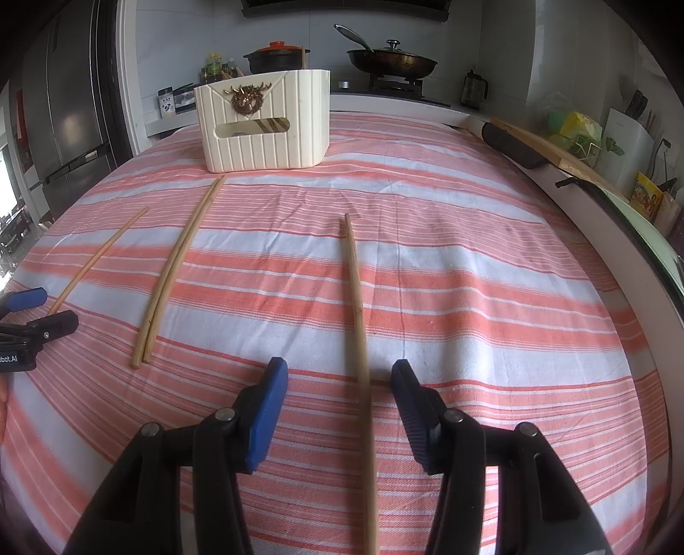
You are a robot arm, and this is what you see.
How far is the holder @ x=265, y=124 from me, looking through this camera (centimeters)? It's 24.5 centimeters away.
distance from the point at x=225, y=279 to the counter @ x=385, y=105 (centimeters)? Roughly 65.9 centimeters in a straight line.
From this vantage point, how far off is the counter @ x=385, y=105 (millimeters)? It's about 553 millimeters away.
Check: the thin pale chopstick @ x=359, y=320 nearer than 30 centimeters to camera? yes
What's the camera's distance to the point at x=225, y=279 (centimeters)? 16.3 centimeters or so.
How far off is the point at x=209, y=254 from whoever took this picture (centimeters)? About 18.1 centimeters.
